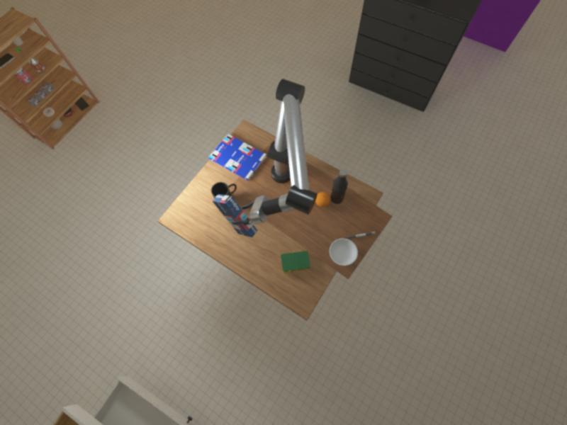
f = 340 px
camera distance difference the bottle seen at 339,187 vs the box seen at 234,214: 19 cm
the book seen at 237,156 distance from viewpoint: 162 cm
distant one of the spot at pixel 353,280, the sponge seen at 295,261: the spot at pixel 353,280
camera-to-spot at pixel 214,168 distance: 162 cm
